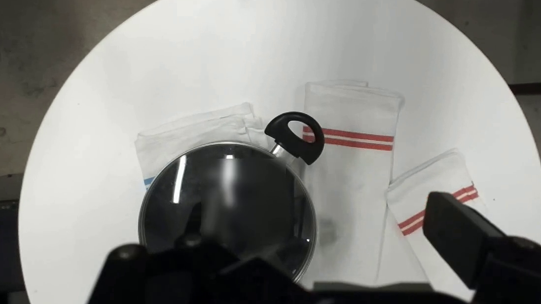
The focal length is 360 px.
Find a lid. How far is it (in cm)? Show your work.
Pixel: (226, 178)
Endpoints: (148, 188), (315, 220)
Apparent size = sqrt((315 - 148)^2 + (220 - 188)^2) = 170 px
Actual size: about 23.9 cm
Depth = focal length * actual size / apparent size = 360 * 23.9 / 170 = 50.6 cm
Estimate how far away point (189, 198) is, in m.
0.52
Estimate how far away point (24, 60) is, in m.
1.25
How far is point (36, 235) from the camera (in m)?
0.62
